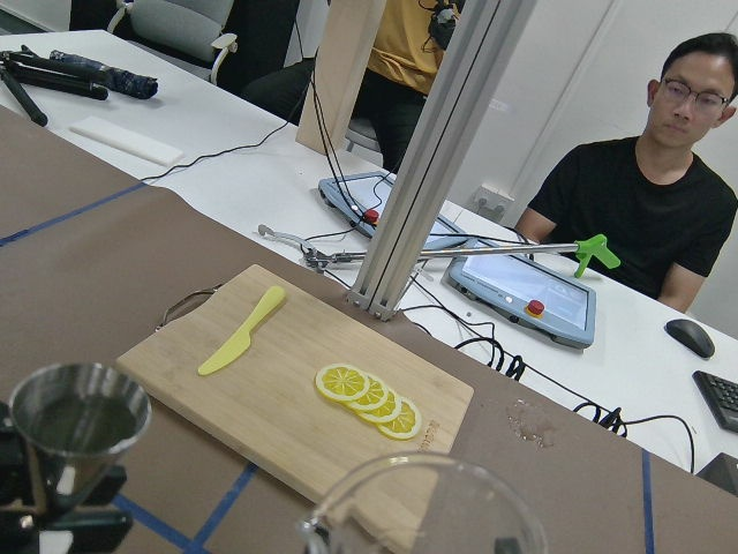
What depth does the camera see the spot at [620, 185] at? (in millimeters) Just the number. 1386
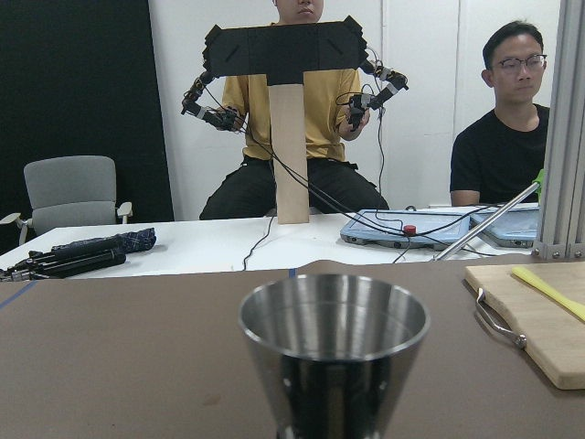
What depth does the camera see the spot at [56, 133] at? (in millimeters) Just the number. 2283
